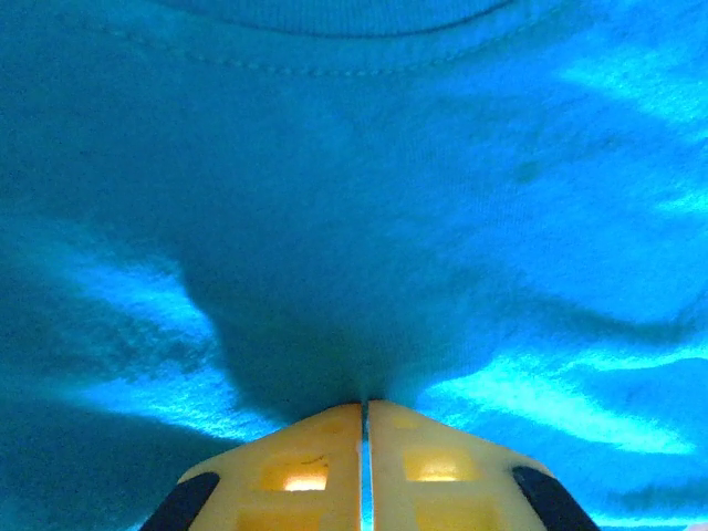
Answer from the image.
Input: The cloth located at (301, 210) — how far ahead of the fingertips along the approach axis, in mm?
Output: about 7 mm
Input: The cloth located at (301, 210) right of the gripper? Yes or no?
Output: no
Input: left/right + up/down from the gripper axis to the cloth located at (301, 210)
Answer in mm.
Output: left by 12 mm / up by 46 mm
